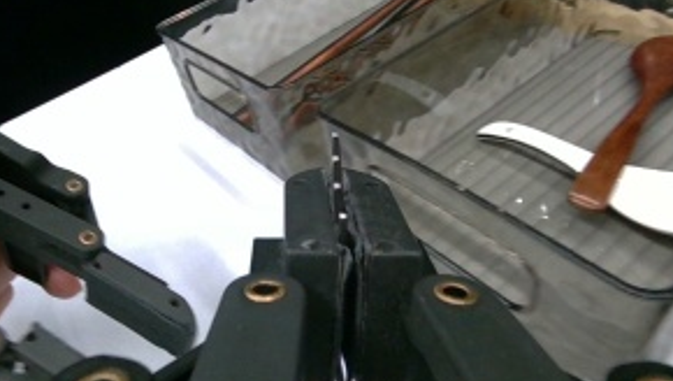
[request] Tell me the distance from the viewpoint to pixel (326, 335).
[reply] approximately 3.1 inches
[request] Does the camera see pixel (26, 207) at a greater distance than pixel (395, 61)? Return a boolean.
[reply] false
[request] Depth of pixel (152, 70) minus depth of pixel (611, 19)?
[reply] approximately 3.7 inches
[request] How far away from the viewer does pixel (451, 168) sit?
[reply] approximately 11.9 inches
